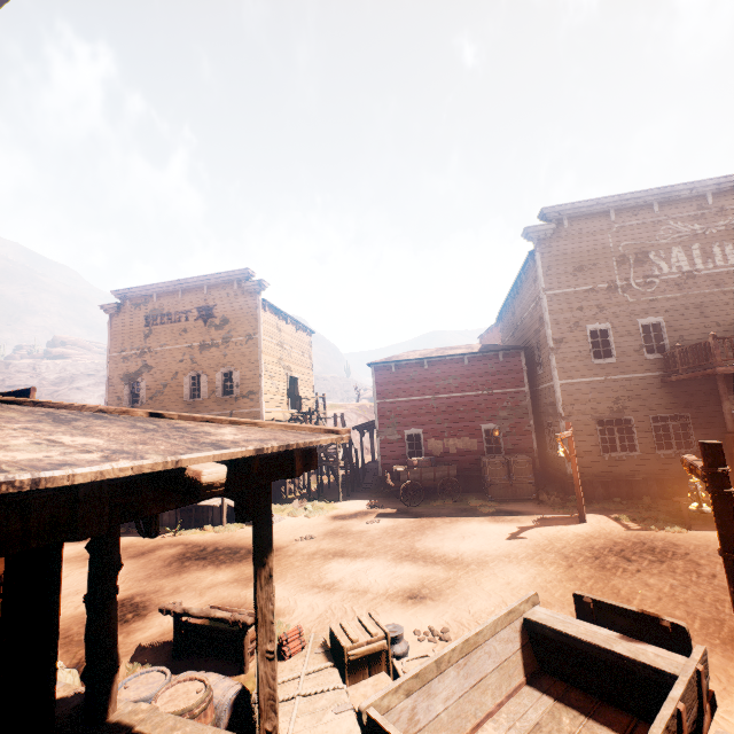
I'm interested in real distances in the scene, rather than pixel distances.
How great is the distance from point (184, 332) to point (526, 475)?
1962 centimetres

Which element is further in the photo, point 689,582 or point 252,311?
point 252,311

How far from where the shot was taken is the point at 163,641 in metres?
7.06

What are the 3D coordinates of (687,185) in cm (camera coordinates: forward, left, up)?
(1551, -1355, 768)

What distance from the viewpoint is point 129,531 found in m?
15.7

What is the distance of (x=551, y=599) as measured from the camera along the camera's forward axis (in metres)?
7.59

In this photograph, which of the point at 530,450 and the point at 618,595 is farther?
the point at 530,450

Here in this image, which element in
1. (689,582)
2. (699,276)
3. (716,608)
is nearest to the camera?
(716,608)

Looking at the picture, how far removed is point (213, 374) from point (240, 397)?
213cm

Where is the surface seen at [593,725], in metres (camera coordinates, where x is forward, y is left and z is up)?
(3.36, -2.07, -3.28)

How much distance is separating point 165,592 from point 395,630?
691 cm

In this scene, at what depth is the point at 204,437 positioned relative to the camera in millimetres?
2432

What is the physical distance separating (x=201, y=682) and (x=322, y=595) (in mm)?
4485

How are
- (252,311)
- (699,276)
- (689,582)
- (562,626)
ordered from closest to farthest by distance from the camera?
(562,626) → (689,582) → (699,276) → (252,311)

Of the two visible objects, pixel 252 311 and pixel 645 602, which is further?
pixel 252 311

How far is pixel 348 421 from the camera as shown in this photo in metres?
47.8

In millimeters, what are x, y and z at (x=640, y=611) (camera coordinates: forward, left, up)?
(4113, -3066, -2744)

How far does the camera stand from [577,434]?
1539 centimetres

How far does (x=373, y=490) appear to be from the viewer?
2097 cm

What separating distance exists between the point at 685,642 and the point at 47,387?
85.9m

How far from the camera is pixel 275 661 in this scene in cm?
309

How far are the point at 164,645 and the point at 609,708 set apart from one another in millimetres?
7306

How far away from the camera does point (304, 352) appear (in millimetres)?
26391
